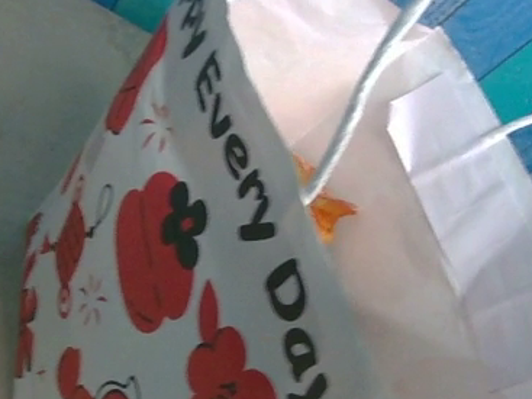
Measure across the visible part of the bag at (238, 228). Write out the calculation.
True span: about 25.7 cm
Edge pixels: (24, 287), (515, 154)
Span in the image = sqrt((515 - 24)^2 + (287 - 154)^2) = 509 px
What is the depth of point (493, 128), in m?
0.266
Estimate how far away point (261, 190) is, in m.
0.158
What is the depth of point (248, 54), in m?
0.275
